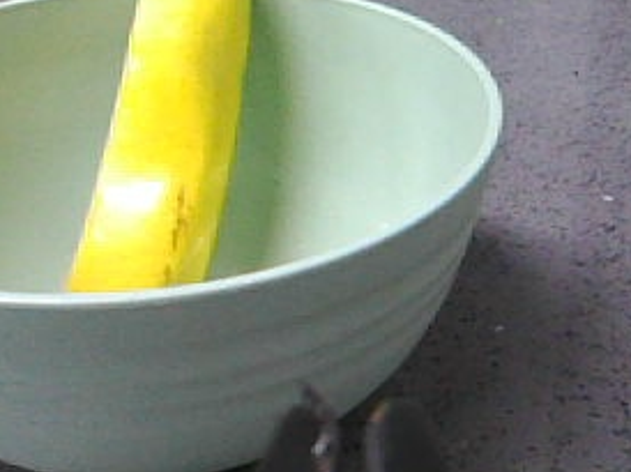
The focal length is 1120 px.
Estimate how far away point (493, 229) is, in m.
0.430
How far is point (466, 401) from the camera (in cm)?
34.2
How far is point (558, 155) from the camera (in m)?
0.482
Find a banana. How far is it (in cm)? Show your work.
Position in the image: (157, 201)
Opposite edges: (117, 91), (238, 121)
Span in the image = √((238 - 117)² + (121 - 91)²) = 125 px
True span ≈ 3.9 cm
Depth = focal length · true span / span in the image = 1120 · 3.9 / 125 = 34.9 cm
